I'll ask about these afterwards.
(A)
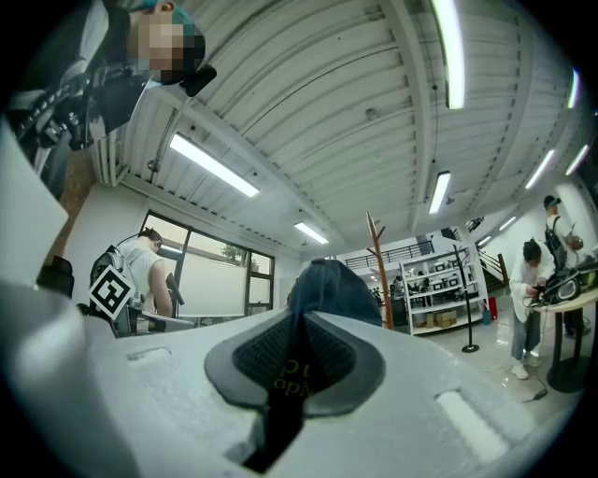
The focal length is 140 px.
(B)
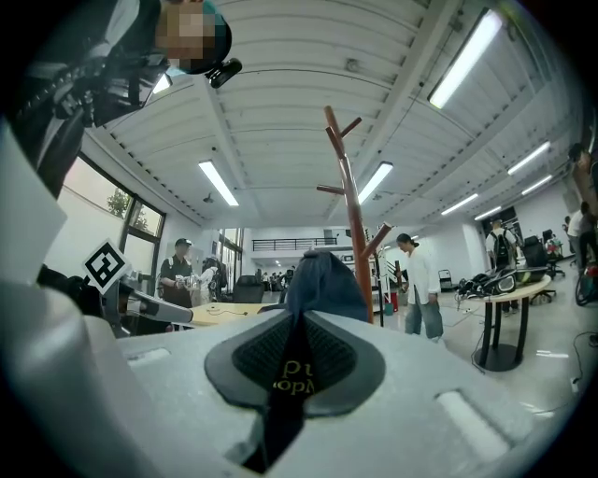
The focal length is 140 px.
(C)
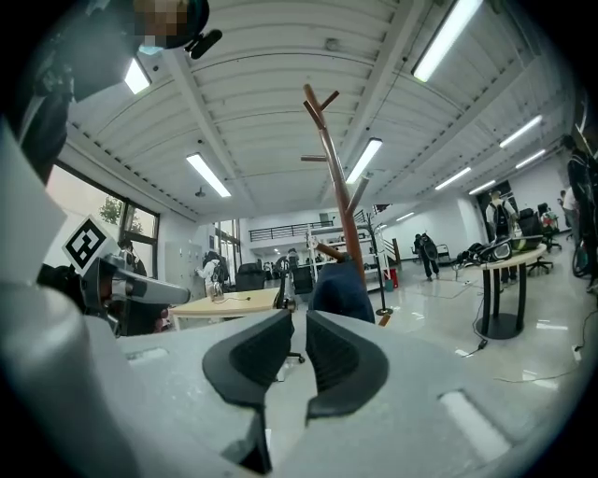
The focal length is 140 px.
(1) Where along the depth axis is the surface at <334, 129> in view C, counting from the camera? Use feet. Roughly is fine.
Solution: 6 ft
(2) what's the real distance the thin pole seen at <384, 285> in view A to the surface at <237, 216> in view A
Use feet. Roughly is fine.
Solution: 10 ft
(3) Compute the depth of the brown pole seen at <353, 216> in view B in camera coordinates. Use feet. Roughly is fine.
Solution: 1 ft
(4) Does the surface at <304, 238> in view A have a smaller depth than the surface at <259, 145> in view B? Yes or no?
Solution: No
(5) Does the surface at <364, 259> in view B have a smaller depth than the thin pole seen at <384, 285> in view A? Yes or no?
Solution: Yes
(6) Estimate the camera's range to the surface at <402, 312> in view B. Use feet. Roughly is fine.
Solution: 9 ft
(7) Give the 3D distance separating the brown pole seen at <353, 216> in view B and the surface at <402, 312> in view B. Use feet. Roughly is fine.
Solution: 13 ft
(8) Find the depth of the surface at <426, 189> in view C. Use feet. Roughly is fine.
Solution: 13 ft
